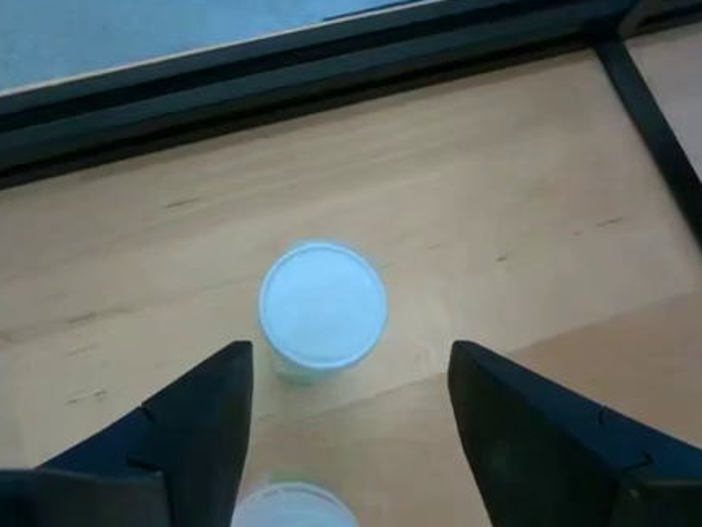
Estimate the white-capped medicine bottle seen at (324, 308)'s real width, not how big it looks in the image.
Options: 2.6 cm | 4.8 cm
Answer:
2.6 cm
